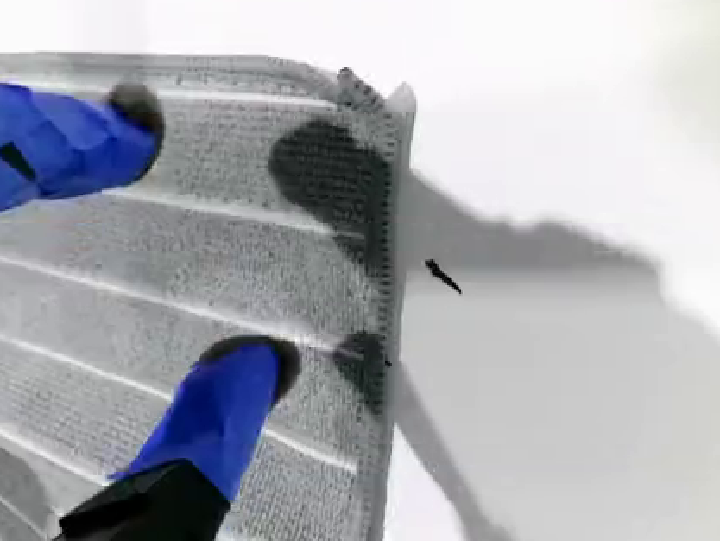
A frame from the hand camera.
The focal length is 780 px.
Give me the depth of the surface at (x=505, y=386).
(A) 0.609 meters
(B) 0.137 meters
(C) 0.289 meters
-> B
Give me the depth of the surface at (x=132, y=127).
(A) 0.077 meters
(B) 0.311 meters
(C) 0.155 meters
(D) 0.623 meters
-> C
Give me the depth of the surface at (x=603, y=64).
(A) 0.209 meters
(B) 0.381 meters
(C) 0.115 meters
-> C
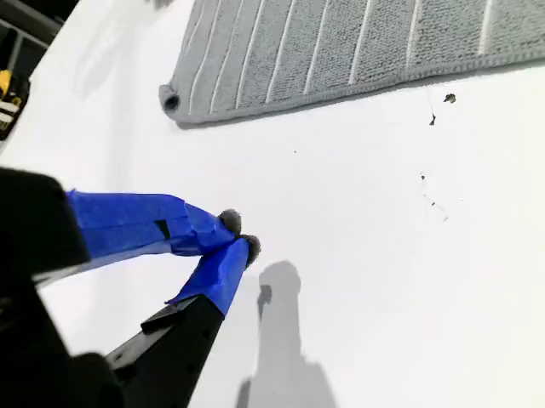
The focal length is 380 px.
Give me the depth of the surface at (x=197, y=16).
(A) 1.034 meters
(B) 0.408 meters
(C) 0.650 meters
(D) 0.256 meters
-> D
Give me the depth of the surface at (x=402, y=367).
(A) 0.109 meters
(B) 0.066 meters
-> A
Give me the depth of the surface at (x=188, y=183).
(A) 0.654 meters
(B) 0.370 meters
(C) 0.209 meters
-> C
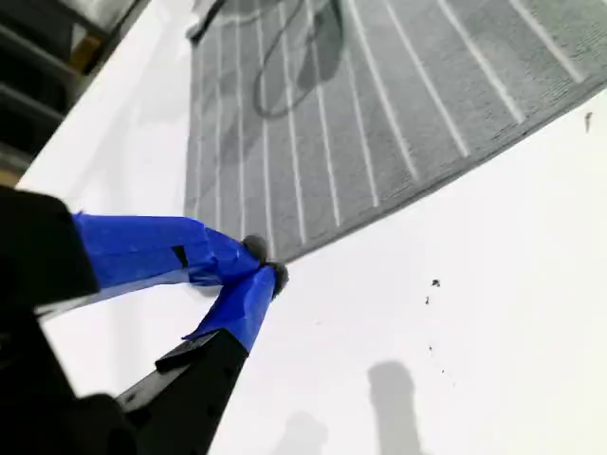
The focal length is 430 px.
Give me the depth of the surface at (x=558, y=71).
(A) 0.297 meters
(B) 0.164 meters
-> B
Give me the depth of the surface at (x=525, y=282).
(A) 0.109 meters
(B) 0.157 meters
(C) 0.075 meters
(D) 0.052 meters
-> B
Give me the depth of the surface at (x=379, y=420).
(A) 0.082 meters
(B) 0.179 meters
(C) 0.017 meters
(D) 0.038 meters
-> B
